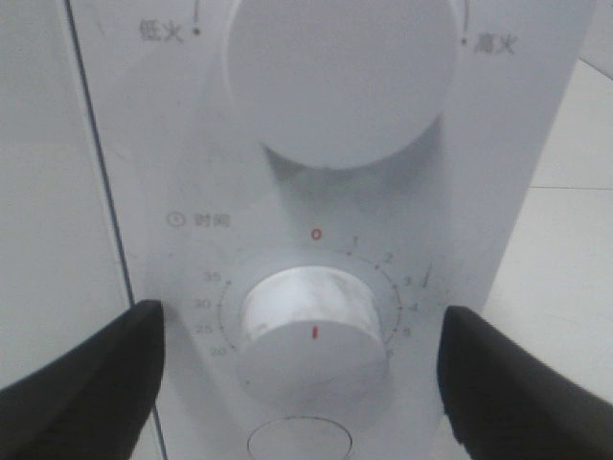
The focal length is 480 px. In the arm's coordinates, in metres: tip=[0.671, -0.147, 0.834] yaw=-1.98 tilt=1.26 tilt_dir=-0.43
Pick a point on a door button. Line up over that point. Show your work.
Door button: pixel (299, 444)
Where the gripper would land: (307, 336)
Offset right in the image: about 0.002 m
Offset up in the image: about 0.002 m
Image right, in the arm's axes = (cos(yaw), sin(yaw)) = (cos(-1.98), sin(-1.98)) = (-0.398, -0.917)
Image up, in the arm's axes = (-sin(yaw), cos(yaw)) = (0.917, -0.398)
Move = offset right * image right + offset up * image up = 0.002 * (-0.398, -0.917) + 0.002 * (0.917, -0.398) = (0.001, -0.003) m
Target = tip + move = (0.671, -0.147) + (0.001, -0.003) = (0.672, -0.150) m
Length of the move = sqrt(0.001^2 + (-0.003)^2) = 0.003 m
Lined up already (within 0.02 m)? 0.003 < 0.02, so yes
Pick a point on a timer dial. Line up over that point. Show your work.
Timer dial: pixel (306, 331)
Where the gripper would land: (307, 336)
Offset right in the image: about -0.001 m
Offset up in the image: about -0.007 m
Image right, in the arm's axes = (cos(yaw), sin(yaw)) = (cos(-1.98), sin(-1.98)) = (-0.398, -0.917)
Image up, in the arm's axes = (-sin(yaw), cos(yaw)) = (0.917, -0.398)
Move = offset right * image right + offset up * image up = -0.001 * (-0.398, -0.917) + (-0.007) * (0.917, -0.398) = (-0.006, 0.004) m
Target = tip + move = (0.671, -0.147) + (-0.006, 0.004) = (0.665, -0.143) m
Length of the move = sqrt((-0.006)^2 + 0.004^2) = 0.007 m
Lined up already (within 0.02 m)? 0.007 < 0.02, so yes
